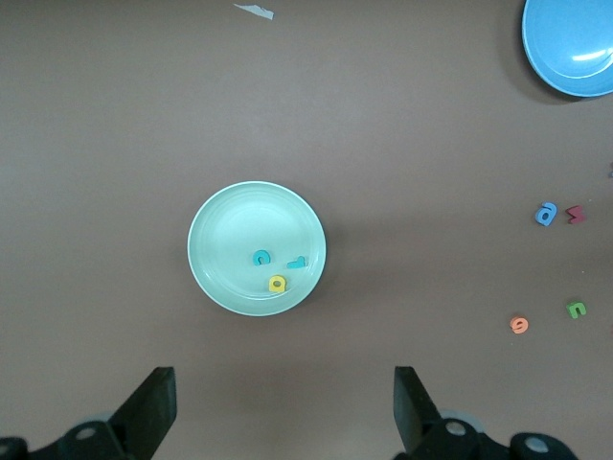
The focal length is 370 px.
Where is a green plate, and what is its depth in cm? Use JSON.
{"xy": [250, 218], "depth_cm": 54.5}
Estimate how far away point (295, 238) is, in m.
0.55
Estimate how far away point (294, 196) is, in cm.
52.2
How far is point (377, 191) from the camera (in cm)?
54.6
